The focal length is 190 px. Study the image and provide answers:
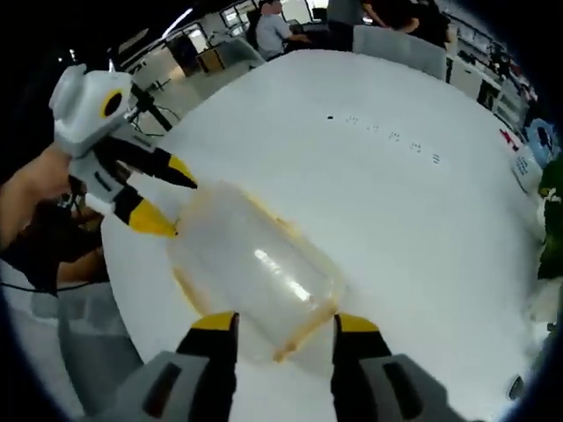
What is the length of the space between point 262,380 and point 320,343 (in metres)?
0.086

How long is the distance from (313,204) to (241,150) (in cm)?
18.1

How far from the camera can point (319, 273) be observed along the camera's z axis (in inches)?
7.88

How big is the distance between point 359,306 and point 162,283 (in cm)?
29.1

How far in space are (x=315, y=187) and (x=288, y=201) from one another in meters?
0.043

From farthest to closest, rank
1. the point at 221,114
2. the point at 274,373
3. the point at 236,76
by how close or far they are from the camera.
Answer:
the point at 236,76 > the point at 221,114 > the point at 274,373

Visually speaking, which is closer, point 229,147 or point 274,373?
point 274,373

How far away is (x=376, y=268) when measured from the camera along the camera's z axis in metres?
0.188

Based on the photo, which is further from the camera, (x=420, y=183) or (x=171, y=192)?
(x=171, y=192)

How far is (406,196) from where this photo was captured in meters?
0.212

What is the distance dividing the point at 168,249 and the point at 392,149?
1.340ft

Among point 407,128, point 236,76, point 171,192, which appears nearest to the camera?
point 407,128

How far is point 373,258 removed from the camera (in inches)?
7.66

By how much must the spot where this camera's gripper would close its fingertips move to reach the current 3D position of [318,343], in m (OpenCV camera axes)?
(0.027, 0.075, 0.043)

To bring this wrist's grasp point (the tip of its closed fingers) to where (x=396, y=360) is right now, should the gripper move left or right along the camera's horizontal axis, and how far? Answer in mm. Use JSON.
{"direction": "right", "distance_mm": 32}

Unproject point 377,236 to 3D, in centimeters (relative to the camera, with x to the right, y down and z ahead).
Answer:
(11.5, 1.3, 20.3)

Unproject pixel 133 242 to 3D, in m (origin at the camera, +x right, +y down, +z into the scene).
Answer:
(-0.329, 0.038, 0.307)

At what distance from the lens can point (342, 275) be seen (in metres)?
0.196

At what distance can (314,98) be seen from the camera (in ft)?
1.154

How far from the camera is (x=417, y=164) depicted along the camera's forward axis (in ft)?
0.741

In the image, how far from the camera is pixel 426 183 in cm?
21.1

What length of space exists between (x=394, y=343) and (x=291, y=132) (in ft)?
1.186

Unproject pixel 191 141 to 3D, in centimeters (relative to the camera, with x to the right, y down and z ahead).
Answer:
(-23.2, -21.1, 39.3)

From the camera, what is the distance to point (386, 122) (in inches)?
10.81

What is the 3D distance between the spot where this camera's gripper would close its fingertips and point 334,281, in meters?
0.082

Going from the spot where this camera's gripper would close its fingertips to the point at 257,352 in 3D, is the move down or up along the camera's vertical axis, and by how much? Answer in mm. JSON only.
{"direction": "down", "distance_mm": 95}

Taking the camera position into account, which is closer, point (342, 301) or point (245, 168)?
point (342, 301)
